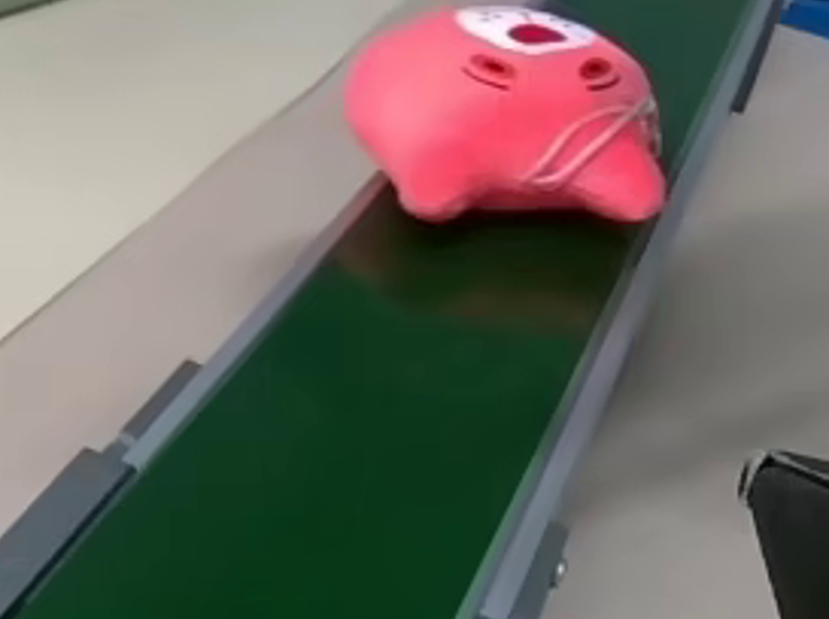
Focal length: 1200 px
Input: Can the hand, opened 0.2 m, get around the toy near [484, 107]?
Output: yes
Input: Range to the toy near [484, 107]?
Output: Depth: 0.325 m.
